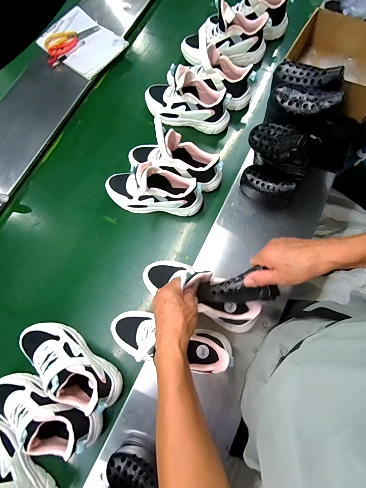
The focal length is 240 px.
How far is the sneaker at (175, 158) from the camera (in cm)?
62.4
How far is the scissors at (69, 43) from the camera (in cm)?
81.2
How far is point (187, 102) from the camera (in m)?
0.632
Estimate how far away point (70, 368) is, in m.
0.481
